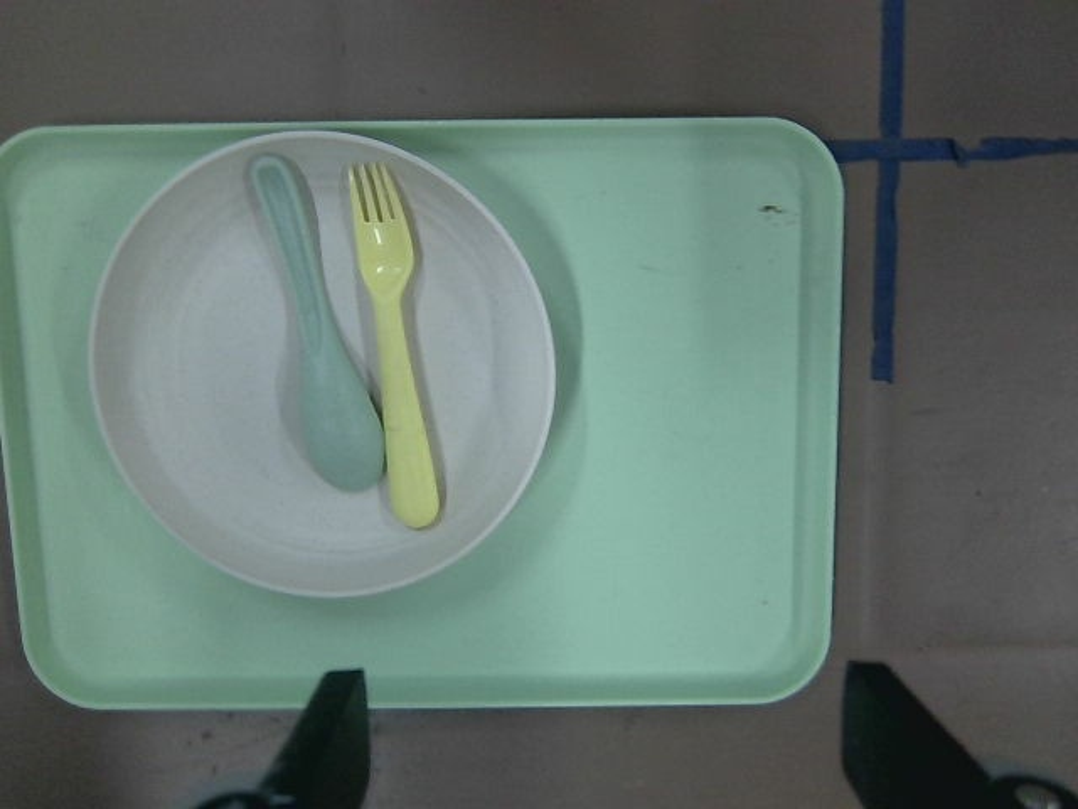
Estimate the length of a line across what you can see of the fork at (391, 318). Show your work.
Actual span ≈ 14.8 cm
Opposite edges: (375, 164), (413, 526)
Apparent span = √((413 − 375)² + (526 − 164)²) = 364 px
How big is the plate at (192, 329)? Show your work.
Actual span ≈ 18.7 cm
Opposite edges: (165, 187), (479, 541)
Apparent span = √((479 − 165)² + (541 − 187)²) = 473 px
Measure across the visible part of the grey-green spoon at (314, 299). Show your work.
Actual span ≈ 13.7 cm
Opposite edges: (286, 160), (354, 489)
Apparent span = √((354 − 286)² + (489 − 160)²) = 336 px
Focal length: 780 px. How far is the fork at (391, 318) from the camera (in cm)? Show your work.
Distance from the camera = focal length × actual span ÷ apparent span = 780 × 14.8 ÷ 364 = 31.7 cm
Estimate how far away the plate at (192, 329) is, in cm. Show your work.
Distance from the camera = focal length × actual span ÷ apparent span = 780 × 18.7 ÷ 473 = 30.8 cm
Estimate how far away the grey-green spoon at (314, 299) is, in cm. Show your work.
Distance from the camera = focal length × actual span ÷ apparent span = 780 × 13.7 ÷ 336 = 31.8 cm
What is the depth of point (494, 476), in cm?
33.6
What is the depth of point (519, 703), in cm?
35.0
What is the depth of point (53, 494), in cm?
33.6
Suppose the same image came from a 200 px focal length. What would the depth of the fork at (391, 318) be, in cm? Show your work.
Distance from the camera = focal length × actual span ÷ apparent span = 200 × 14.8 ÷ 364 = 8.1 cm
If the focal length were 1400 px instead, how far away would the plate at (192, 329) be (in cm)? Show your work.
Distance from the camera = focal length × actual span ÷ apparent span = 1400 × 18.7 ÷ 473 = 55.3 cm
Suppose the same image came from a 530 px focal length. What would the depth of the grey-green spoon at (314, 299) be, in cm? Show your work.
Distance from the camera = focal length × actual span ÷ apparent span = 530 × 13.7 ÷ 336 = 21.6 cm
